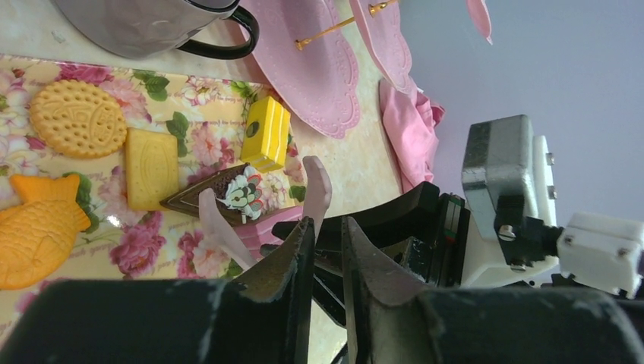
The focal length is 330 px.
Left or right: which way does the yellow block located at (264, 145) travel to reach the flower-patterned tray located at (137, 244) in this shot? Left.
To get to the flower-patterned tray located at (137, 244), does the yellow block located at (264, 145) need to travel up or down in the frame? Down.
